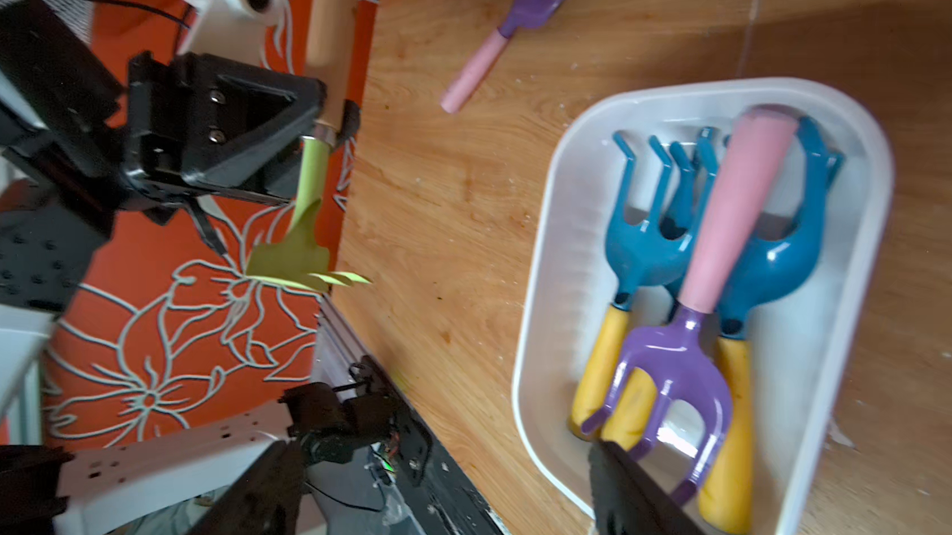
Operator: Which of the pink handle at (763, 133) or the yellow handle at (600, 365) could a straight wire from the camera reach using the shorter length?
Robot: the pink handle
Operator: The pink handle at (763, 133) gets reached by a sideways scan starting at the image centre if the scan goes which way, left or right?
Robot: right
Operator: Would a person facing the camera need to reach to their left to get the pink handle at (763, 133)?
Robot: yes
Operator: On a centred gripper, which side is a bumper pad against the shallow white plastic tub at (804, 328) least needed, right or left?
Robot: left
